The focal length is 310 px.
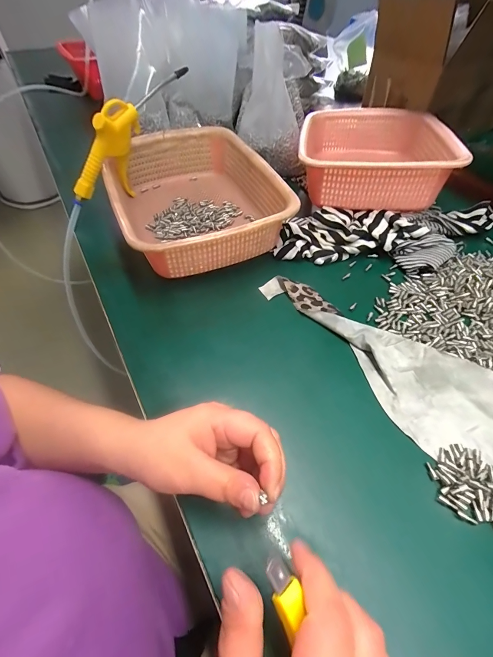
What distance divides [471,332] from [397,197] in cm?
20.2

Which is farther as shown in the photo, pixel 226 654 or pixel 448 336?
pixel 448 336

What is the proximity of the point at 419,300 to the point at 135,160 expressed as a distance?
1.560 ft

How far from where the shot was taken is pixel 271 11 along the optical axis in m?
0.661

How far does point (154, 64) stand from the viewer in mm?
526

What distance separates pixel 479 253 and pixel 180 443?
0.458 metres

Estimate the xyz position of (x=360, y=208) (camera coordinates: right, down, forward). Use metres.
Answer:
(0.161, -0.170, 0.432)

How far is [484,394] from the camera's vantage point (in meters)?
0.286

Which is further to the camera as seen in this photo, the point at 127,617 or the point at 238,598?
the point at 127,617

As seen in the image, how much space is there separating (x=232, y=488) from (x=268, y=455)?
3.0cm

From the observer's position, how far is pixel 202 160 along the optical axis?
1.763 ft

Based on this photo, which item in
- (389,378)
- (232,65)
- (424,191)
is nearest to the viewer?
(389,378)

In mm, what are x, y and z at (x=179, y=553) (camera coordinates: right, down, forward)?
(-99, 330, 450)

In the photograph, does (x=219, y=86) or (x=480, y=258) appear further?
(x=219, y=86)

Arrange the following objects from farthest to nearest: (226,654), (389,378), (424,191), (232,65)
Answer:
1. (232,65)
2. (424,191)
3. (389,378)
4. (226,654)

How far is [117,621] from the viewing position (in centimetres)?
19.6

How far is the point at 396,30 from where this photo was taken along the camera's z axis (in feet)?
1.767

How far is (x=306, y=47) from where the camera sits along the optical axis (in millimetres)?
658

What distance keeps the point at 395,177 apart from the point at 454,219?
0.437 feet

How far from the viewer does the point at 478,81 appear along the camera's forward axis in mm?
562

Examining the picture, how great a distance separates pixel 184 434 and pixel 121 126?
415 millimetres

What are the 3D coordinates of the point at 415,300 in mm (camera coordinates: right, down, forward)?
(204, -34, 370)

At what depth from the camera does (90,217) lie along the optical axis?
0.460m
